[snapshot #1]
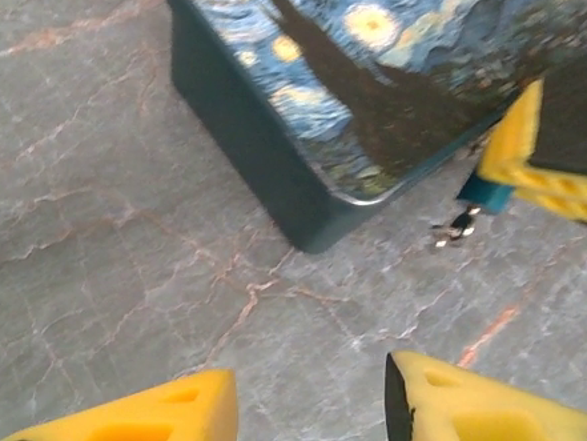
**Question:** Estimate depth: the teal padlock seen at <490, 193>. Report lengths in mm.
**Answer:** 202 millimetres

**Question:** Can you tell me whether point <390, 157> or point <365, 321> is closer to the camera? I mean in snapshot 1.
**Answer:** Point <390, 157>

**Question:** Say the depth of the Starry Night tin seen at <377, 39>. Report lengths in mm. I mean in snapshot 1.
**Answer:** 209 millimetres

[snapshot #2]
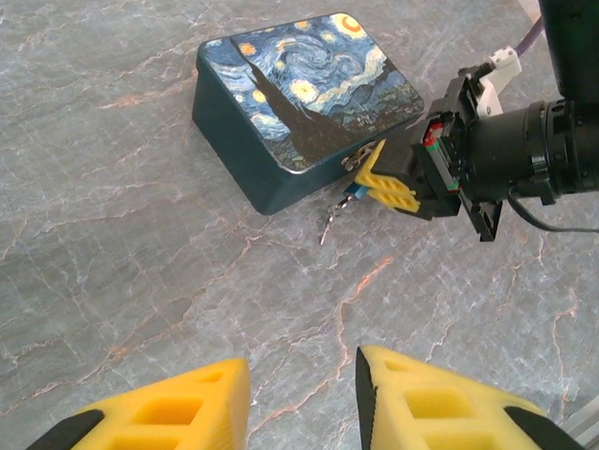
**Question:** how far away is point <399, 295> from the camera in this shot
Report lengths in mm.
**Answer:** 340 millimetres

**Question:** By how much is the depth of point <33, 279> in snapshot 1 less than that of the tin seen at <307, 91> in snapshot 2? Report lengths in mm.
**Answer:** 78 millimetres

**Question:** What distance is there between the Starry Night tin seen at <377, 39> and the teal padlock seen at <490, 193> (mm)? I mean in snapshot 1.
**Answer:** 77 millimetres

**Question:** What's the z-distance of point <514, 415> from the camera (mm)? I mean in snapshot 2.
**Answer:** 60 millimetres

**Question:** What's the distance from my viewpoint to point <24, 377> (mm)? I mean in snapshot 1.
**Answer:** 211 millimetres

